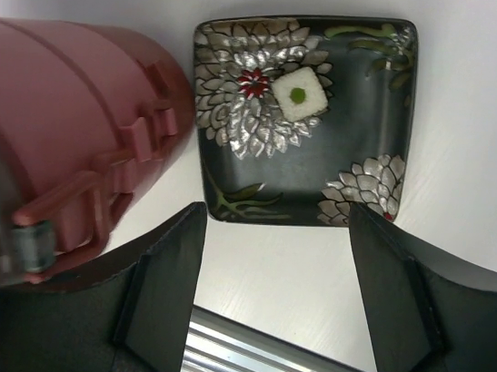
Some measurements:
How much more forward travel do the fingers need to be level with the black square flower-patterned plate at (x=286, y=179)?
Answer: 13.7 centimetres
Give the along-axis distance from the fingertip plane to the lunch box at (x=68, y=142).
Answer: 2.6 centimetres
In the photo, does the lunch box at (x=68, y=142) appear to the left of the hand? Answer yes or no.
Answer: Yes
